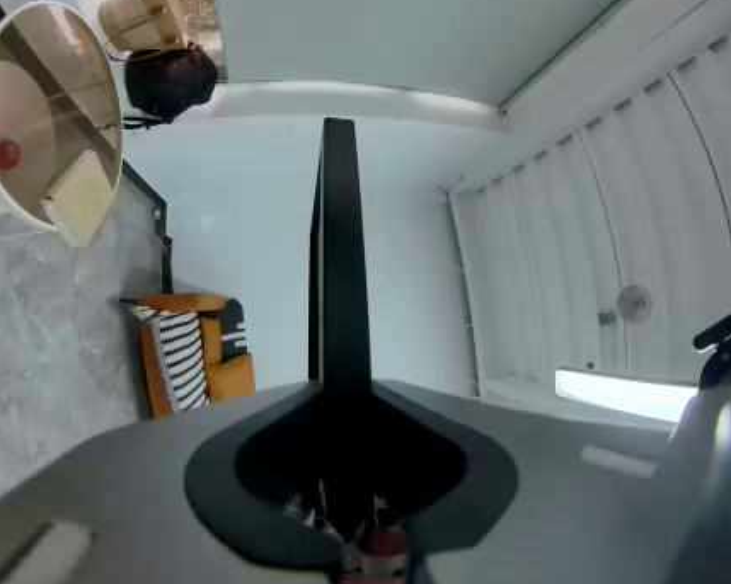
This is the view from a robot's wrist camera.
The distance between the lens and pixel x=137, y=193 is 132 centimetres.
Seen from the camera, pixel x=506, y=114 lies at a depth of 147 centimetres.
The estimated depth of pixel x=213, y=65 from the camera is 72 centimetres.
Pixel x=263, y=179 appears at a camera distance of 167 centimetres.
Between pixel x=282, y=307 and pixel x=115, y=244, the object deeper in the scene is pixel x=282, y=307.
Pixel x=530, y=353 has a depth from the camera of 210 centimetres.
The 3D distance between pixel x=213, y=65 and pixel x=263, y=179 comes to 96 centimetres.
